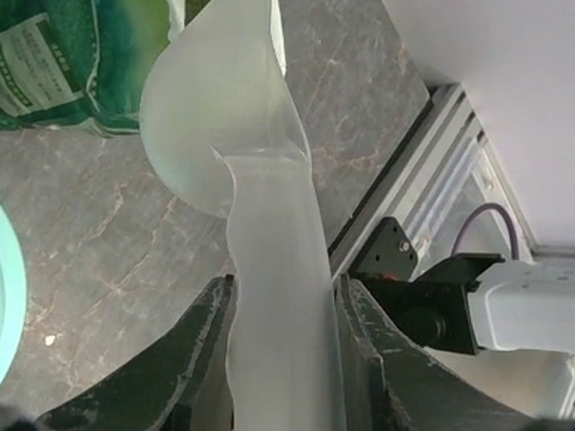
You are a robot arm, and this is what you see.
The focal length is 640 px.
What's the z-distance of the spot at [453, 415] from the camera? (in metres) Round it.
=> That's 0.07 m.
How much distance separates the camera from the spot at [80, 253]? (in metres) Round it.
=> I'd estimate 0.44 m.
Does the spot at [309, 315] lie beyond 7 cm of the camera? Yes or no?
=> Yes
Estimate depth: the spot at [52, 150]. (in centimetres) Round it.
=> Its depth is about 42 cm.
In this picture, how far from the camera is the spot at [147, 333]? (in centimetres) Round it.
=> Close to 47 cm.
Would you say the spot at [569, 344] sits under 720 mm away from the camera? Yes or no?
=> Yes
